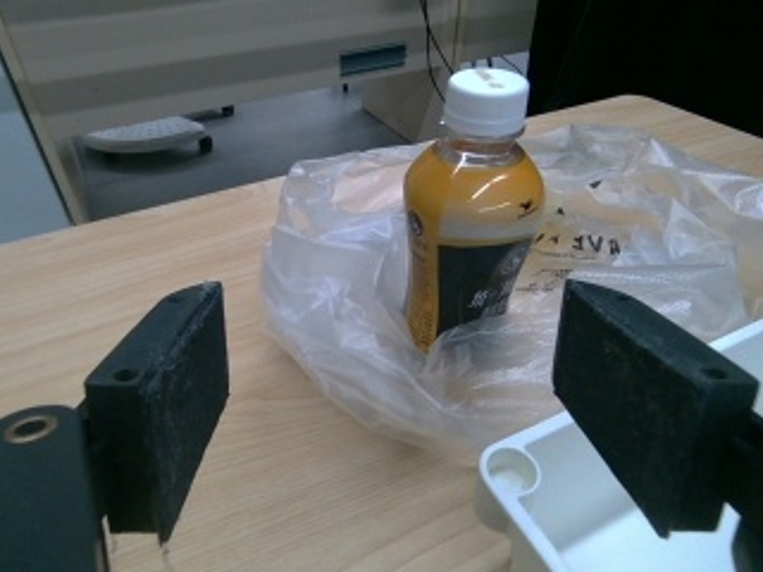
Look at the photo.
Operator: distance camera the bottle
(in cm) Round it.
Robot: 20 cm
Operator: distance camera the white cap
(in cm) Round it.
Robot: 18 cm
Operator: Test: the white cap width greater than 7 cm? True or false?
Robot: False
